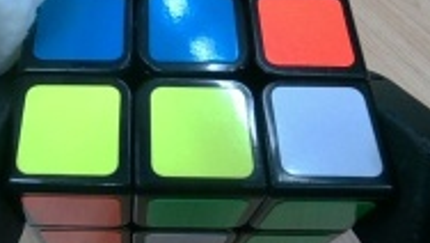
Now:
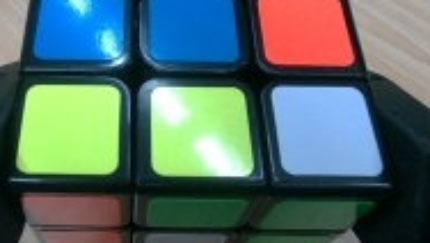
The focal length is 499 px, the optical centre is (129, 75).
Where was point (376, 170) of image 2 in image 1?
on the gripper
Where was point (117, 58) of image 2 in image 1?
moved
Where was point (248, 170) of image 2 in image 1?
moved
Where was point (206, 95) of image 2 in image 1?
moved
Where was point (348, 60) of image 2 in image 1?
on the gripper
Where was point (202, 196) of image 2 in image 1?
on the gripper
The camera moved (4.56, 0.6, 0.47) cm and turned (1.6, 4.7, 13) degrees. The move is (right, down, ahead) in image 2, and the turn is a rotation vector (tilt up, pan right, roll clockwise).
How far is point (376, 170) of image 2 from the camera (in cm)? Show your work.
In image 1: it moves with the camera, so can't triangulate
Depth by eye ≈ 6.3 cm
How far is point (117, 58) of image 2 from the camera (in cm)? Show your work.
In image 1: it moved, so can't triangulate
Depth by eye ≈ 7.2 cm
